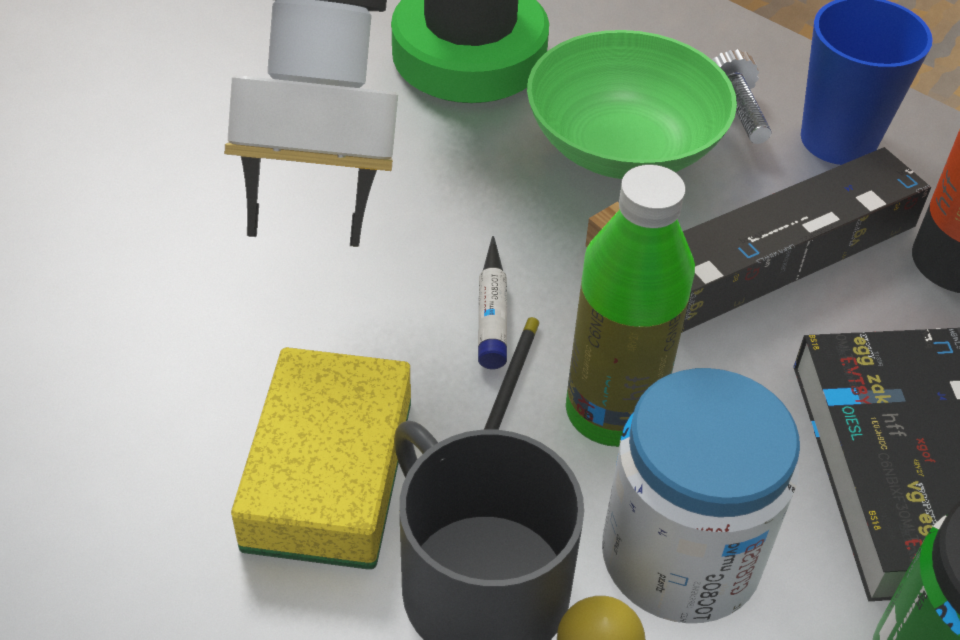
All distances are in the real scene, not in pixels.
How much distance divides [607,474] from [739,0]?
1.609 m

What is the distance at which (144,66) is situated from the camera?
92.7 centimetres

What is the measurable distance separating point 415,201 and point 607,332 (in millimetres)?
237

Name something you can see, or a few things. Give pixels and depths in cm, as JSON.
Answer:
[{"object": "bowl", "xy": [630, 101], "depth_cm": 90.7}, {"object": "cup", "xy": [855, 87], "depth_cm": 81.9}]

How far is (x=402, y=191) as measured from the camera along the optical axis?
2.779 feet

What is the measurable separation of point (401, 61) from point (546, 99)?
0.112 m

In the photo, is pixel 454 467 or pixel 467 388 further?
pixel 467 388

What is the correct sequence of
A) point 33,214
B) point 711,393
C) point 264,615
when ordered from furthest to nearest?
1. point 33,214
2. point 264,615
3. point 711,393

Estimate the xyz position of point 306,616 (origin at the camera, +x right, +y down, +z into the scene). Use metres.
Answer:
(-0.087, 0.149, 0.639)

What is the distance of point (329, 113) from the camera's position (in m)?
0.668

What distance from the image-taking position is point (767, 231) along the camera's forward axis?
2.557 feet

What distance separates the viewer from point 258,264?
799 mm

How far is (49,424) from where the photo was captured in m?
0.713

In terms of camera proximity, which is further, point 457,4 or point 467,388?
point 457,4

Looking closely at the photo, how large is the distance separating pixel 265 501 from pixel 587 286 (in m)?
0.195

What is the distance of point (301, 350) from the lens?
706 millimetres

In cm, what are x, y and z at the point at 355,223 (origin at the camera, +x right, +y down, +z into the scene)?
(-6.8, -5.2, 69.1)

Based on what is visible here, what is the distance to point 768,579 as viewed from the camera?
0.661m
